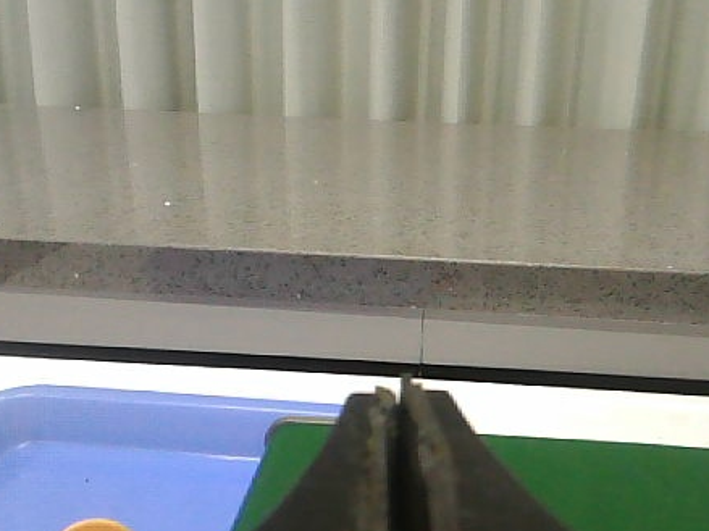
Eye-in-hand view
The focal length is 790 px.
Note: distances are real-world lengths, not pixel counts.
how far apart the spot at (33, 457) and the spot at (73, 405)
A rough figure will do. 37 millimetres
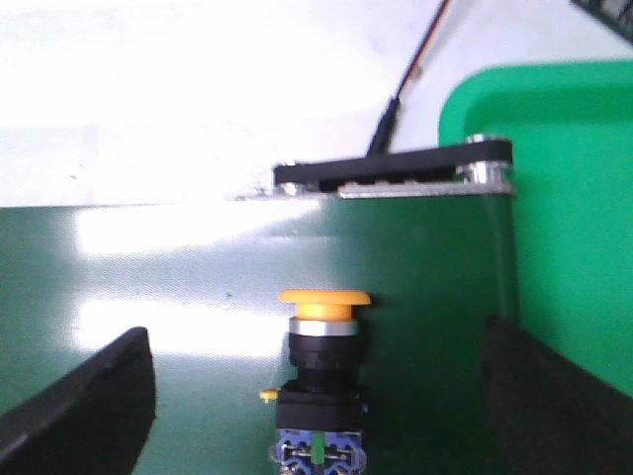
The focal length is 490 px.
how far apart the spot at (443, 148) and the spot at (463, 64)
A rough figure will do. 104 millimetres
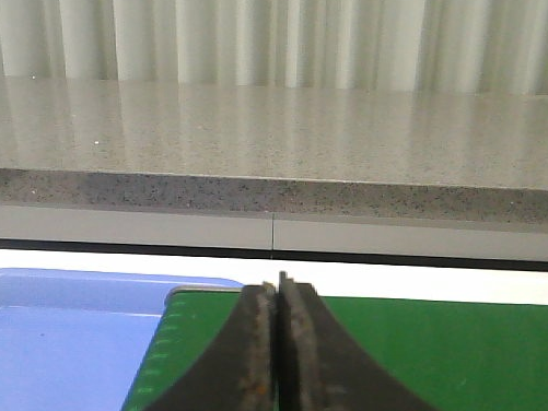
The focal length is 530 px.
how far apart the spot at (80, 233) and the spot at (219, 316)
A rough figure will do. 307 millimetres
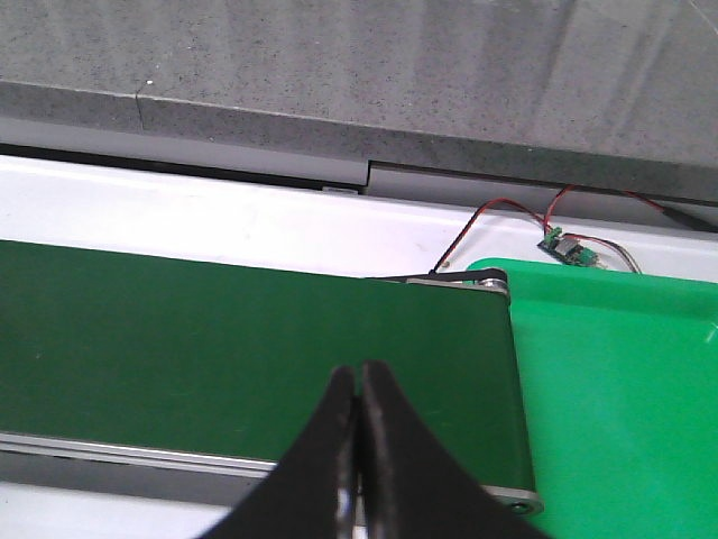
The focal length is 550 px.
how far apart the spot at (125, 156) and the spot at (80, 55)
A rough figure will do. 108 millimetres
